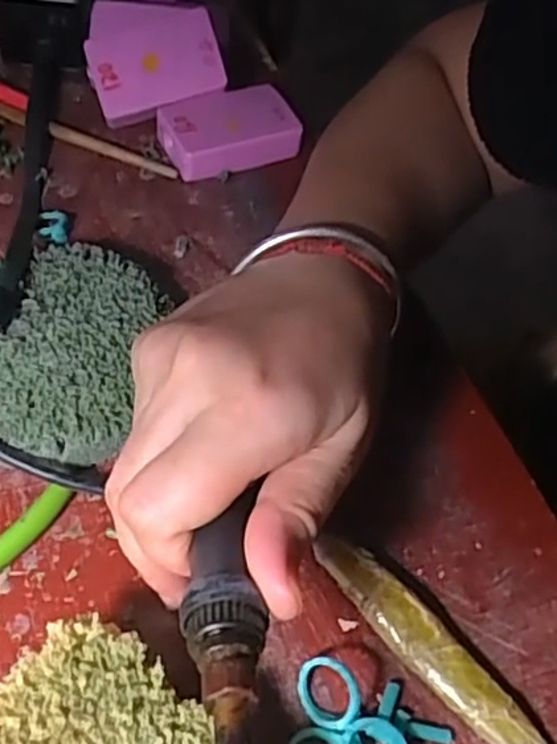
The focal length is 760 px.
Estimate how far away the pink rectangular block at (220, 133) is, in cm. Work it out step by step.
Edges: (162, 146), (297, 117)
Actual size ≈ 7.4 cm
Size in pixels = √((297 - 162)² + (146 - 117)²) = 138 px
Distance from the camera = focal length · actual size / size in pixels = 760 · 7.4 / 138 = 40.8 cm
